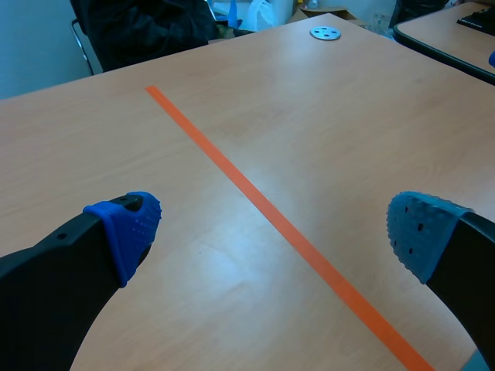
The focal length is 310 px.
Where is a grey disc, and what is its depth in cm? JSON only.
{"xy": [323, 32], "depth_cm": 74.2}
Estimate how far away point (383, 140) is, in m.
0.487
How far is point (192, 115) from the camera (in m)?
0.505
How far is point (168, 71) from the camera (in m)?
0.596
